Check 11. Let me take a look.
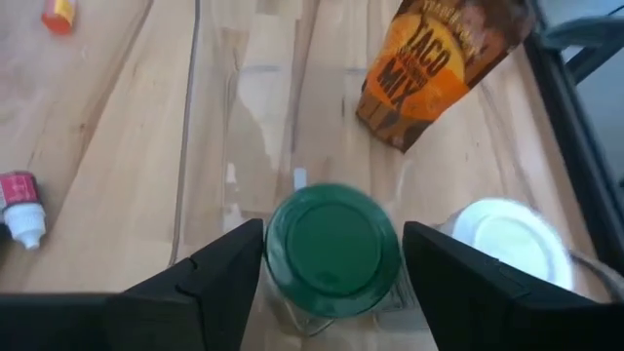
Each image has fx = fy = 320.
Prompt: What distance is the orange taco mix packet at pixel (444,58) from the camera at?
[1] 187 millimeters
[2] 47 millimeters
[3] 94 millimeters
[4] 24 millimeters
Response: 1

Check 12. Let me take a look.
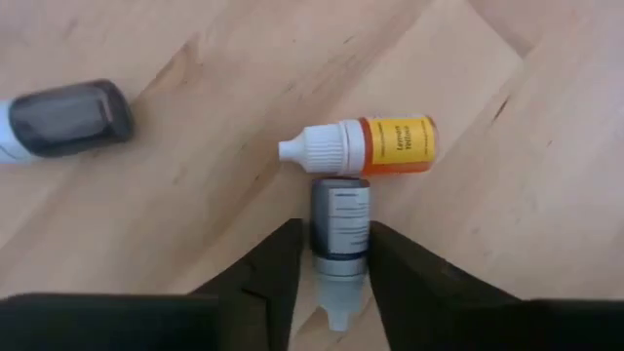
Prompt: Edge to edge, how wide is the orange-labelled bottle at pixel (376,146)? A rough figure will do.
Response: 15 millimeters

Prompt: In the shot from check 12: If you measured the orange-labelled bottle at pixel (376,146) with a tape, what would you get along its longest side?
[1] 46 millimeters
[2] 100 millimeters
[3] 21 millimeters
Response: 1

